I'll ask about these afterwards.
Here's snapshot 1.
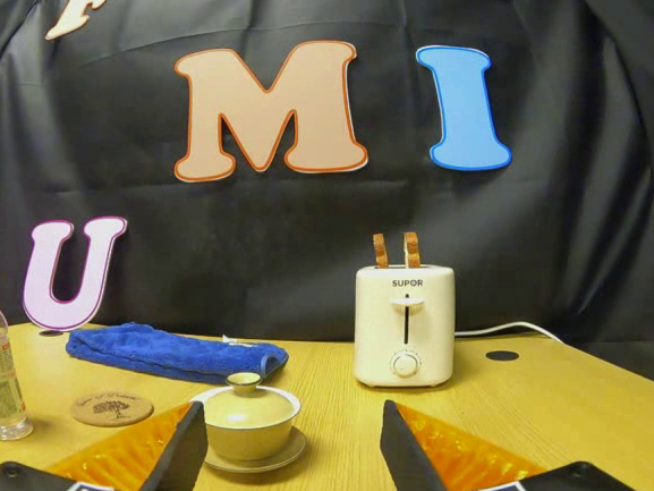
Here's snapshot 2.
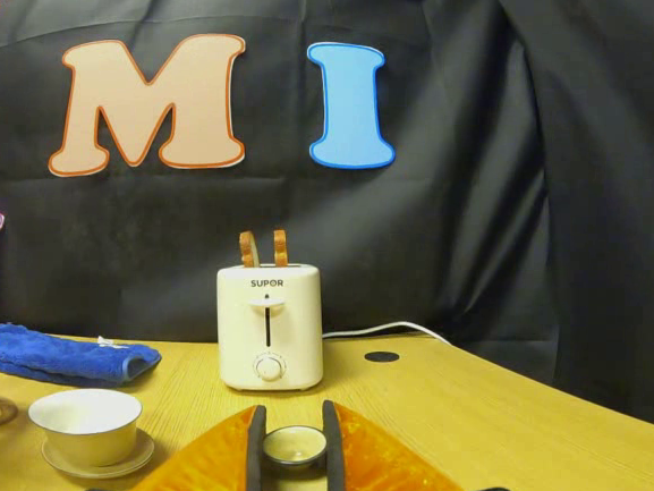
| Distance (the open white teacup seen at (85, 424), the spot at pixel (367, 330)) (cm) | 55.8 |
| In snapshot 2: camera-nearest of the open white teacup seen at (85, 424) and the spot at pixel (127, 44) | open white teacup seen at (85, 424) |
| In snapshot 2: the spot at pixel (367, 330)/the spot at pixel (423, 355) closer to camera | spot at pixel (423, 355) |
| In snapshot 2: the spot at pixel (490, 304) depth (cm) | 69.5 |
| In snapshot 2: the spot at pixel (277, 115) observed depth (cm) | 66.4 |
